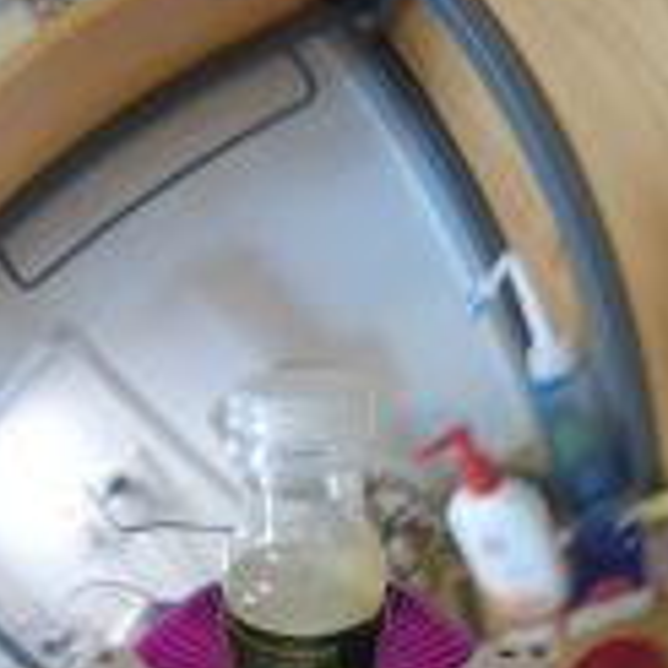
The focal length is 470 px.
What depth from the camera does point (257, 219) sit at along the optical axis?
0.474 m

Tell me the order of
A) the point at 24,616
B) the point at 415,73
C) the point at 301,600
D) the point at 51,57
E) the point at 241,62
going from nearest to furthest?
the point at 301,600 → the point at 51,57 → the point at 241,62 → the point at 415,73 → the point at 24,616

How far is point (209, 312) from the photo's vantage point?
1.586ft

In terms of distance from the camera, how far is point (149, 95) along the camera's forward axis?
31.1 centimetres

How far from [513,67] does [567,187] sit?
8.6cm

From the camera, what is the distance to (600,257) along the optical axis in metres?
0.290

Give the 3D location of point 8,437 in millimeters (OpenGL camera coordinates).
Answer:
(-393, -115, -466)

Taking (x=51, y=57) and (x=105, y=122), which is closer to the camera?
(x=51, y=57)

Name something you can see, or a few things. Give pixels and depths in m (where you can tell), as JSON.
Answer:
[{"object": "blue-topped bottle", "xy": [572, 437], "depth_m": 0.357}, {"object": "clear glass bottle", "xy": [306, 589]}, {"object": "red cap", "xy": [475, 469], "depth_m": 0.293}, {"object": "small clear glass", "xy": [105, 621]}, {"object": "white countertop", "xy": [67, 437], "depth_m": 0.479}]

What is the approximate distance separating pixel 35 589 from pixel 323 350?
21.08 inches

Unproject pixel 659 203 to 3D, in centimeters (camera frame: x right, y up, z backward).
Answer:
(19.5, 8.4, -22.4)

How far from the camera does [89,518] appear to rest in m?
0.493

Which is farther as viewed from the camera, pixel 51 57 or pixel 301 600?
pixel 51 57

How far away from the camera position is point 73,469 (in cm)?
48.6

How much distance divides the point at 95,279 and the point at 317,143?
0.898 ft

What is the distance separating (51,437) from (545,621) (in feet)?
1.804

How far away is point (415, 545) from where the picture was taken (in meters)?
0.480

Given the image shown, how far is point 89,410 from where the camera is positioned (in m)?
0.478
